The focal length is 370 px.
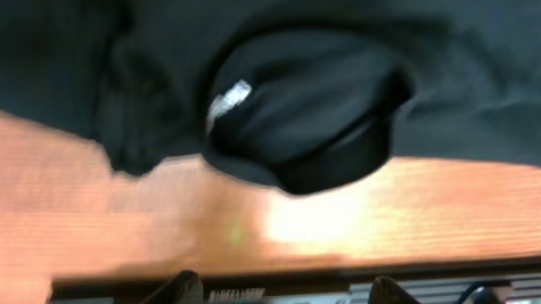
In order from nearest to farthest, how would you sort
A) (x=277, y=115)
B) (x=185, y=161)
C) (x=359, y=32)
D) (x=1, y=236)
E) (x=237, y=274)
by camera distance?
(x=359, y=32) → (x=277, y=115) → (x=185, y=161) → (x=1, y=236) → (x=237, y=274)

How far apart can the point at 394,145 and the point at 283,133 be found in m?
0.076

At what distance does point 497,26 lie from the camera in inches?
7.27

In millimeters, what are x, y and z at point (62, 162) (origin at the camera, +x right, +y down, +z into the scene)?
(-125, 6, 228)

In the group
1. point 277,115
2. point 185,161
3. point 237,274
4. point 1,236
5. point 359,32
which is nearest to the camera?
point 359,32

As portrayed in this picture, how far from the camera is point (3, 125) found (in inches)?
8.19

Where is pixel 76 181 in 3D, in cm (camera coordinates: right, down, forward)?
(-12.3, 1.9, 24.0)

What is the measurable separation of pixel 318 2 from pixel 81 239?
23.7 centimetres

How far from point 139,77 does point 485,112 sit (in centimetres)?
20.0

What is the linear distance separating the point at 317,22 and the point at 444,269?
284 mm

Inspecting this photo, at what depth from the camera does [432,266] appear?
34.6cm

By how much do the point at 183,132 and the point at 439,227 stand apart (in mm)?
229

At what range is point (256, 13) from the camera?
173 mm

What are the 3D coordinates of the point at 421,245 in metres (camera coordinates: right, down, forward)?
(0.137, 0.084, 0.325)

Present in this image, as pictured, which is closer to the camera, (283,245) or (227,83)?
(227,83)

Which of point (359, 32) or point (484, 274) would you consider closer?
point (359, 32)

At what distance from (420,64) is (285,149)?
0.087 metres

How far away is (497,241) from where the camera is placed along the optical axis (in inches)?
13.11

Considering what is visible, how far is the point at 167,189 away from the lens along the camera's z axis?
0.824ft

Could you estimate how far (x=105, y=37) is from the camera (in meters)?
0.173

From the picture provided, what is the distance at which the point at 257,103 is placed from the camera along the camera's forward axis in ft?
0.647

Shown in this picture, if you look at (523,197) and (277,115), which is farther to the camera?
(523,197)

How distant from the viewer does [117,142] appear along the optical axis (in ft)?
0.655
